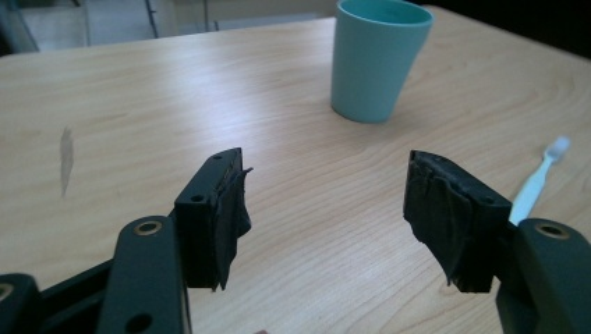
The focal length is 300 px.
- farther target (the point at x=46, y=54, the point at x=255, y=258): point at x=46, y=54
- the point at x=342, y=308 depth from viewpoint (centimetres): 17.0
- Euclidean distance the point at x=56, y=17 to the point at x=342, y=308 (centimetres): 299.9
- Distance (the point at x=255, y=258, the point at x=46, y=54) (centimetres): 40.0
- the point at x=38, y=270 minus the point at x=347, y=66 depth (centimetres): -10.3
